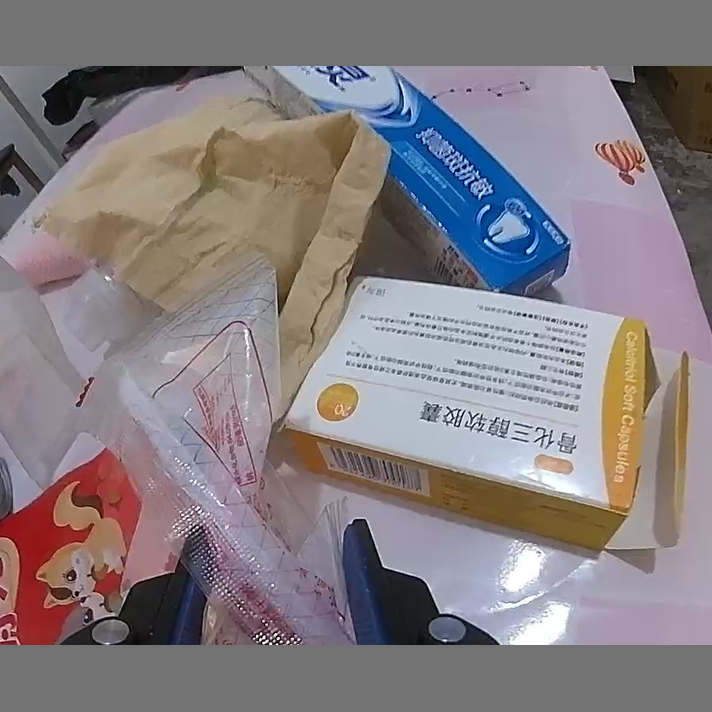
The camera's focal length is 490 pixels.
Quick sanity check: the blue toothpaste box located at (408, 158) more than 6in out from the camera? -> yep
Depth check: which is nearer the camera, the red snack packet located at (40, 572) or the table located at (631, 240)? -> The red snack packet sits closer.
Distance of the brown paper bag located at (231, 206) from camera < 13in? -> yep
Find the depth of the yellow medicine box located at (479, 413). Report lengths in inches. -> I'd say 5.8in.
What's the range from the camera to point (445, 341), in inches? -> Around 6.6in.
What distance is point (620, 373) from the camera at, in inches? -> It's 5.7in away.
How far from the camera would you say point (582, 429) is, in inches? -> About 5.4in.
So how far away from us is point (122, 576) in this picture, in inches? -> Point (122, 576) sits about 5.9in away.
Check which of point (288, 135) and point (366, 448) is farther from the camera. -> That's point (288, 135).
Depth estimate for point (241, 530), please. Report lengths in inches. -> Depth: 3.7in.
